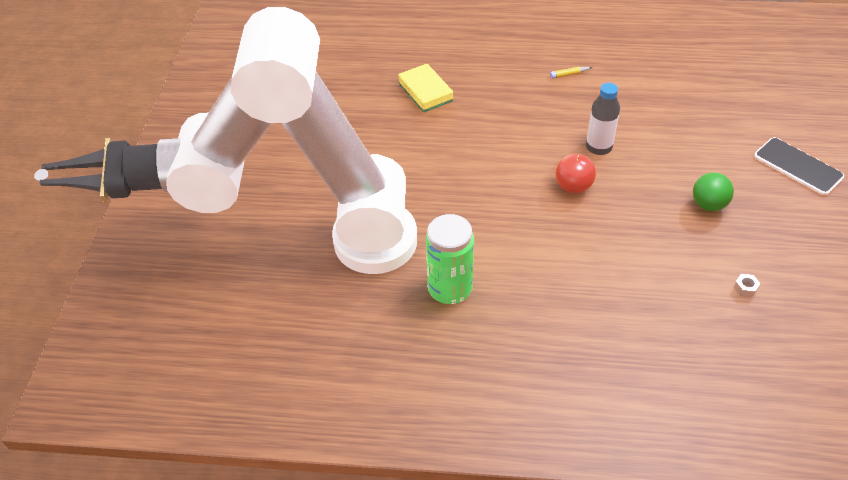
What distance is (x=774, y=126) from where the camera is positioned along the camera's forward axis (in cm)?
159.6

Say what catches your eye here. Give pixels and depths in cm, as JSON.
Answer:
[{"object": "sponge", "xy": [425, 88], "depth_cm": 165.6}, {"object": "bottle", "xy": [603, 120], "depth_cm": 149.5}]

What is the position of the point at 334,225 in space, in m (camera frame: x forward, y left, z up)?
(1.418, 0.151, 0.024)

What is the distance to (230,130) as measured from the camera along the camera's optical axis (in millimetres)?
1204

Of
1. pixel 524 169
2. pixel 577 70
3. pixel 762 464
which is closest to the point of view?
pixel 762 464

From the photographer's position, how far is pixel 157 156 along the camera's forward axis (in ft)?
4.21

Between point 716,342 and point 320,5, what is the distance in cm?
114.3

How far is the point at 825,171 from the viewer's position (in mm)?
1503

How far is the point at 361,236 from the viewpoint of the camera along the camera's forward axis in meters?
1.33

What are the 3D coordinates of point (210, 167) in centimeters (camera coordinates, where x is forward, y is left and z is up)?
(125.1, 31.7, 10.8)

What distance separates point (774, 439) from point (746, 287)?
0.26 meters

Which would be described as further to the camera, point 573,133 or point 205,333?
point 573,133

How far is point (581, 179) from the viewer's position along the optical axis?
1.45 meters

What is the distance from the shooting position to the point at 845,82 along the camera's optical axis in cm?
167.4

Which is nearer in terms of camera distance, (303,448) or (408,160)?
(303,448)

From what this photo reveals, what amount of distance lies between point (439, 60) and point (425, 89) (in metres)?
0.13

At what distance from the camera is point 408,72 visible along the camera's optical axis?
1.69 metres

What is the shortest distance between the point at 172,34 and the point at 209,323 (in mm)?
2052
